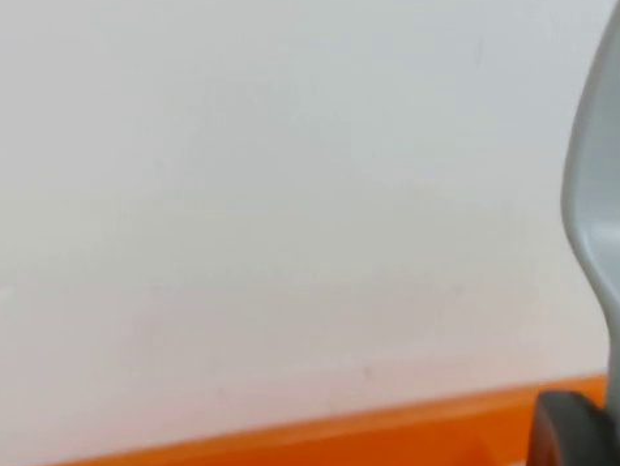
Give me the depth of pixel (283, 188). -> 9.0 inches
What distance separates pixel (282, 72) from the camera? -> 8.4 inches
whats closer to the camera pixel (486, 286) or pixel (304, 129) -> pixel (304, 129)
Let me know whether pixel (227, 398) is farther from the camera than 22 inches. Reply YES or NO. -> NO
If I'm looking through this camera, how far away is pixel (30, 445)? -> 9.3 inches
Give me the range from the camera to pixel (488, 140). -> 9.7 inches
